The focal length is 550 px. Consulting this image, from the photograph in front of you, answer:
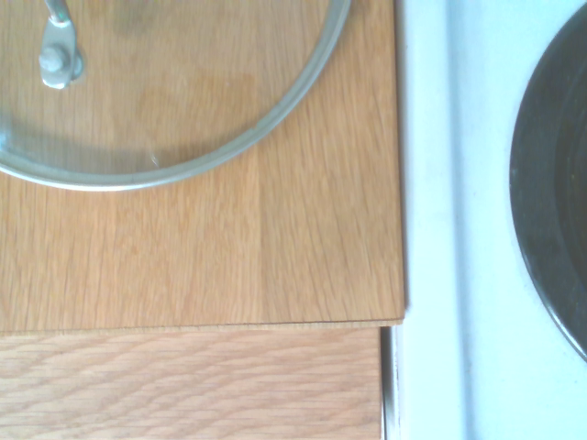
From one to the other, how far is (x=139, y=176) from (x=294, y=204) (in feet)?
0.194

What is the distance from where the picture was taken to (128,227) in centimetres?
21.0

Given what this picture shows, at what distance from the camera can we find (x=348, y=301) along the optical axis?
20.6 cm

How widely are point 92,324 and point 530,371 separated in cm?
16.3

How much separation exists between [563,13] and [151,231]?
174 mm

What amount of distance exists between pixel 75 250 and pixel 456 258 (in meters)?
0.143

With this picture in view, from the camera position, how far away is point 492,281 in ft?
0.679

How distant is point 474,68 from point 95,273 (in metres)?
0.161

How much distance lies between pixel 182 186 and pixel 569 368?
15.8 cm

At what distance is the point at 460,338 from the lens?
20.7 centimetres

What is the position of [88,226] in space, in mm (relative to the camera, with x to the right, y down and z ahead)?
(-78, 4, 211)

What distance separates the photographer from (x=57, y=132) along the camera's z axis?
0.696 feet

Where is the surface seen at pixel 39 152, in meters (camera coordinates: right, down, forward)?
(-0.096, -0.024, 0.212)

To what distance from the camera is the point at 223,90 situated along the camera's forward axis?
0.211 m

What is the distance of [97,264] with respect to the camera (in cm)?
21.0

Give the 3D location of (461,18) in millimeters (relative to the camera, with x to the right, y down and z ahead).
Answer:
(62, -73, 210)

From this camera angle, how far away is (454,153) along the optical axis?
20.8 cm

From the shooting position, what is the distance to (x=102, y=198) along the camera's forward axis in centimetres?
21.1
